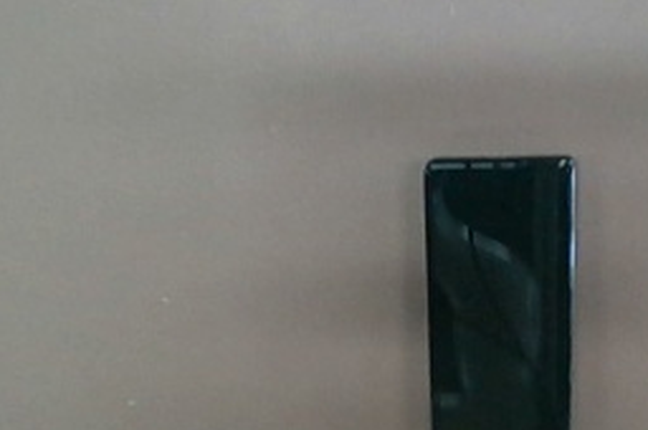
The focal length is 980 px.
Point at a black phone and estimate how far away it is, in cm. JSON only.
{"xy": [499, 213], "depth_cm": 46.6}
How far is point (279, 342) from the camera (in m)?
0.502
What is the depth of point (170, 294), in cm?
49.6
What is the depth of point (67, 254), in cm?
49.1
